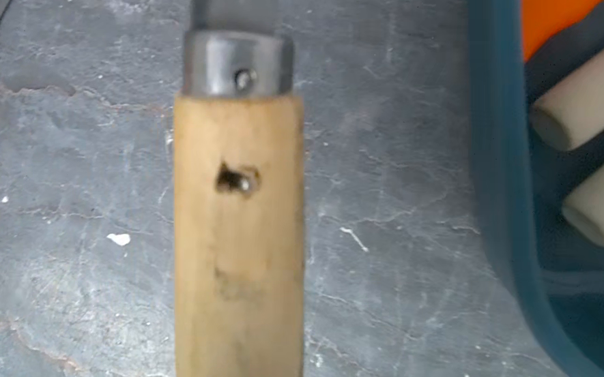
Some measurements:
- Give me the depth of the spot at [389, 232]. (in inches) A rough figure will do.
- Around 9 in.
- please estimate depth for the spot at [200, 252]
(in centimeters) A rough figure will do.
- Around 7 cm.
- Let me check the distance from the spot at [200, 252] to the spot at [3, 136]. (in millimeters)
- Around 209 mm.
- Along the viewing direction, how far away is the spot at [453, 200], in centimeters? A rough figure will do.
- Around 23 cm.
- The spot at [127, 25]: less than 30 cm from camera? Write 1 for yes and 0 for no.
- 1
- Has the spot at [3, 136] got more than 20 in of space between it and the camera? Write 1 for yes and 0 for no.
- 0
